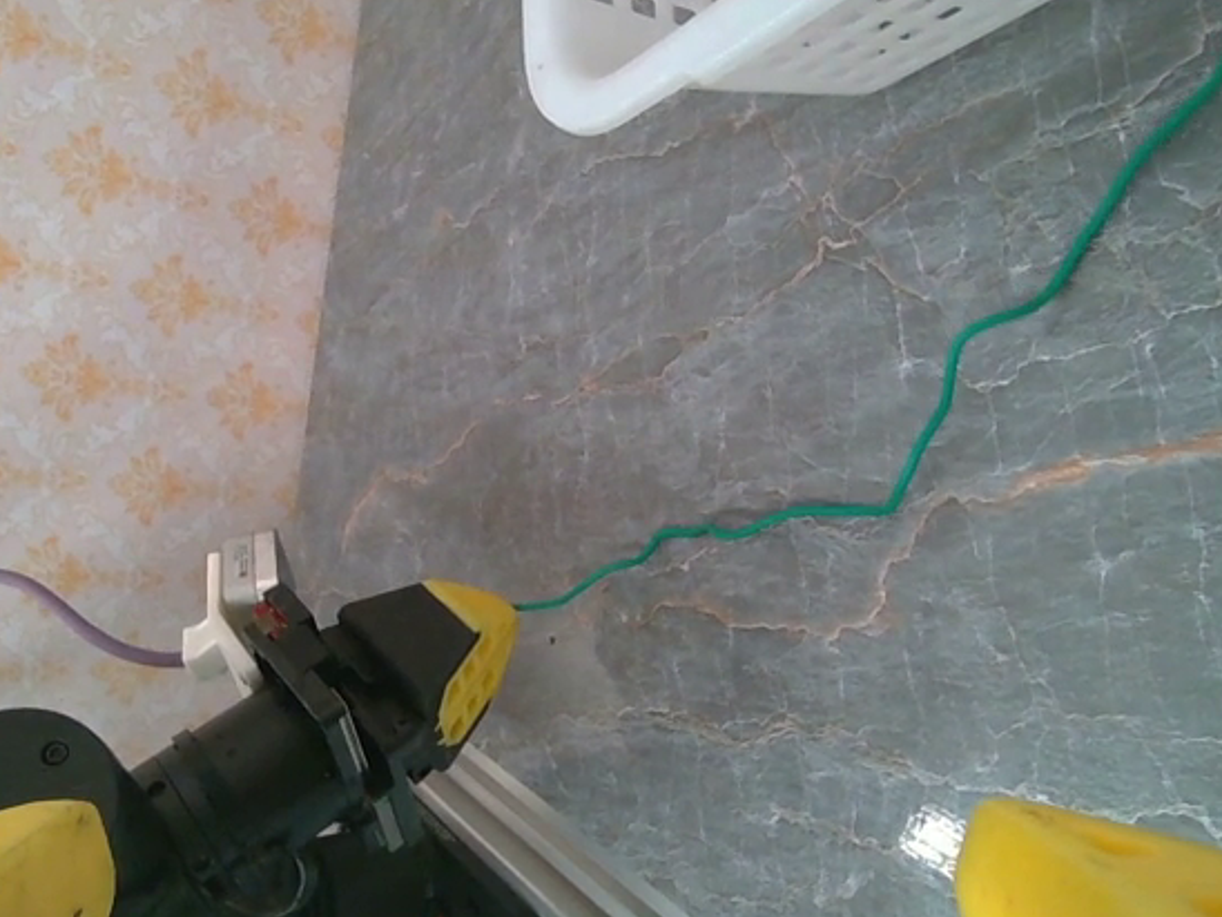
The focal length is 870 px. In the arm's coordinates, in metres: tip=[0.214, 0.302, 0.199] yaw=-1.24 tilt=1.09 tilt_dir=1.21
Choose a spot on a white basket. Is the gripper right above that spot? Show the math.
White basket: pixel (600, 27)
Where the gripper would land: (1203, 735)
Offset right in the picture ≈ -0.090 m
Offset up in the picture ≈ 0.191 m
Picture right, in the arm's axes = (cos(yaw), sin(yaw)) = (cos(-1.24), sin(-1.24)) = (0.325, -0.946)
Picture up, in the arm's axes = (-sin(yaw), cos(yaw)) = (0.946, 0.325)
Move = offset right * picture right + offset up * picture up = -0.090 * (0.325, -0.946) + 0.191 * (0.946, 0.325) = (0.151, 0.147) m
New position = tip + move = (0.214, 0.302) + (0.151, 0.147) = (0.365, 0.449) m
Length of the move = sqrt(0.151^2 + 0.147^2) = 0.211 m
Lined up (within 0.02 m)? 0.211 >= 0.02, so no
